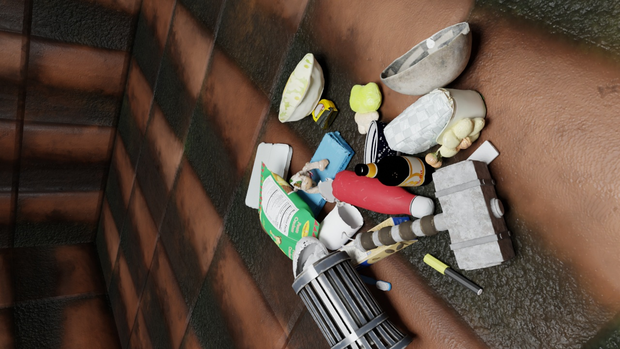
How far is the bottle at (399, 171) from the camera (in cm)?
84.9
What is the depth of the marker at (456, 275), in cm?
83.7
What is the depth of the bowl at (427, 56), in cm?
81.4
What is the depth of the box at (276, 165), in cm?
133.1
